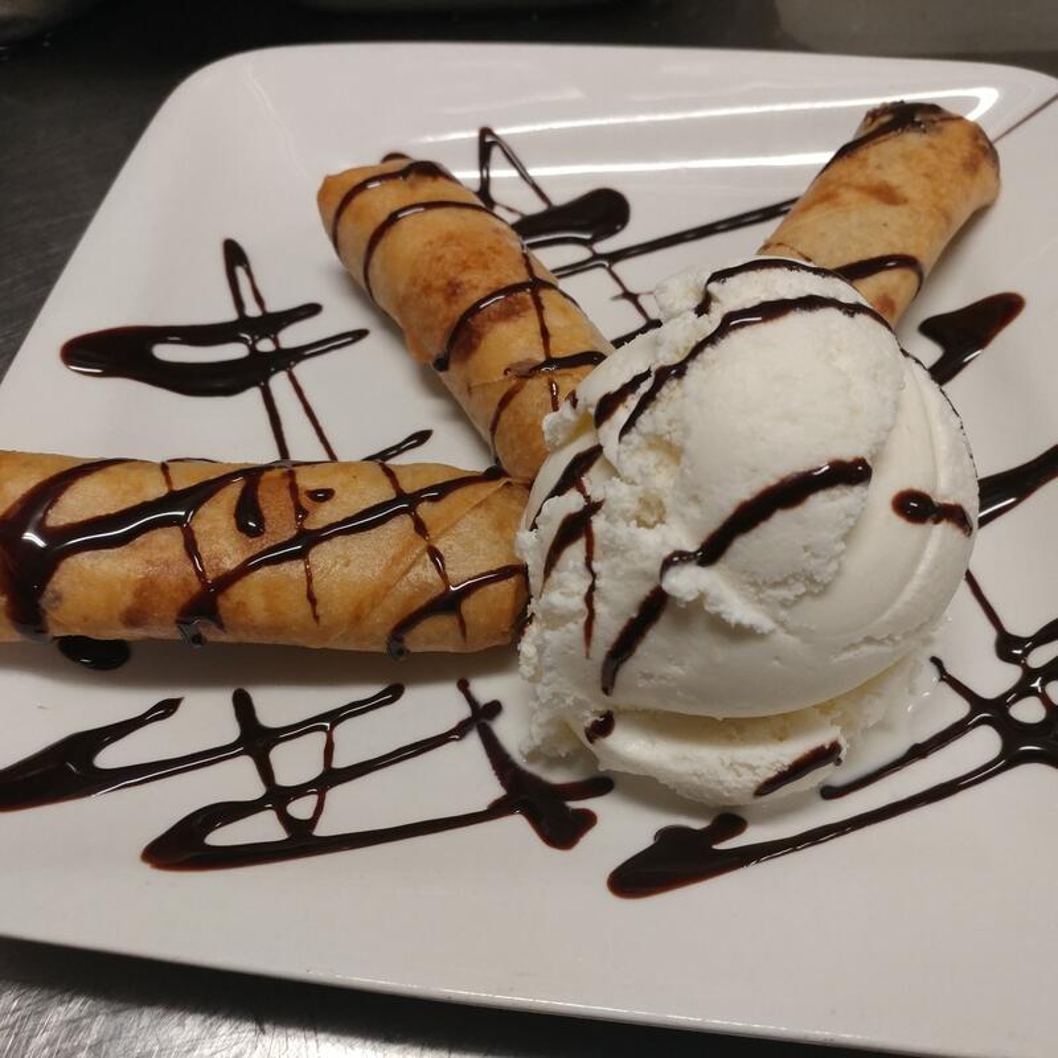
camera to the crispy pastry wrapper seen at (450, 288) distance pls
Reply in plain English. From the lens, the crispy pastry wrapper seen at (450, 288) is about 0.244 m away.
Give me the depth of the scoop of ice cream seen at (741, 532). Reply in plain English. The depth of the scoop of ice cream seen at (741, 532) is 0.190 m.
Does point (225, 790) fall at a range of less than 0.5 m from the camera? Yes
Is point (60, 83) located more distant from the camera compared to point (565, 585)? Yes
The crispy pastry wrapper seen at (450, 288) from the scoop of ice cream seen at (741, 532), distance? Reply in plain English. The straight-line distance between the crispy pastry wrapper seen at (450, 288) and the scoop of ice cream seen at (741, 532) is 0.080 m.
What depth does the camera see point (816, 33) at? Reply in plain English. From the viewpoint of this photo, point (816, 33) is 0.346 m away.
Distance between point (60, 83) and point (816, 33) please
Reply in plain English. Taking depth into account, point (60, 83) and point (816, 33) are 0.181 m apart.
